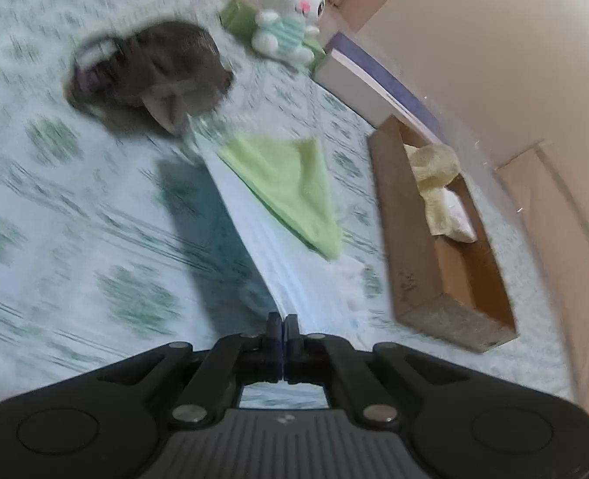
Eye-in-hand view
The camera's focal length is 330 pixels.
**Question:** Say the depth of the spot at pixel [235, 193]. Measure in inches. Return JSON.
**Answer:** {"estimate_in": 8}

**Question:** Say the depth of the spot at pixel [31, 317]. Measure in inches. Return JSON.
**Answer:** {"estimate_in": 5}

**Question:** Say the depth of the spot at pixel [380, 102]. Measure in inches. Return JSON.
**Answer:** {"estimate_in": 21}

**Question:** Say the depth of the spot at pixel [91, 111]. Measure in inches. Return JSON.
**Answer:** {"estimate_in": 8}

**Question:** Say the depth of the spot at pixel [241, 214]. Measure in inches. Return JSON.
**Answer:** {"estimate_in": 8}

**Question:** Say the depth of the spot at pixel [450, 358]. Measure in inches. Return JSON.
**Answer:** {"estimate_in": 14}

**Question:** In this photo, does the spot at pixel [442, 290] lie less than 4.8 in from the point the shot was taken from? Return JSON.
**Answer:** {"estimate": false}

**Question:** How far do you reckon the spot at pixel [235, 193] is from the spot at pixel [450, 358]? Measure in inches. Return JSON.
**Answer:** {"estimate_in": 13}

